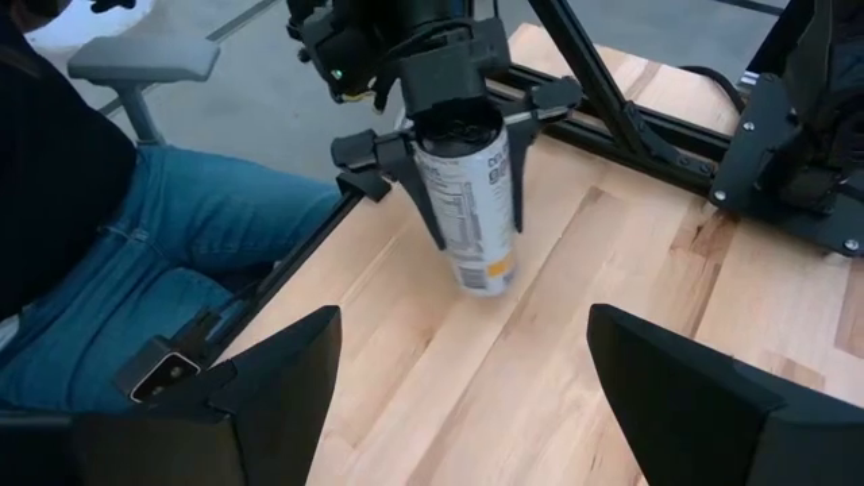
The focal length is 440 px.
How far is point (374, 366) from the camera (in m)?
0.369
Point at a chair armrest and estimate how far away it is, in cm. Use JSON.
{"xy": [118, 61], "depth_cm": 61.6}
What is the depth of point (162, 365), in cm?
32.4
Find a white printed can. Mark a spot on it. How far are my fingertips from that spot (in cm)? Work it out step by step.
Where the fingertips would meet: pixel (473, 321), depth ~ 10.9 cm
White printed can: pixel (469, 180), depth ~ 26.2 cm
Forward = object depth - fingertip depth = 26.2 - 10.9 = 15.3 cm
Right of the fingertips ~ 1.2 cm
Down from the fingertips ~ -5.8 cm
Distance = sqrt(forward**2 + right**2 + down**2) = sqrt(15.3**2 + 1.2**2 + (-5.8)**2) = 16.4 cm
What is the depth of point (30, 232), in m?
0.491
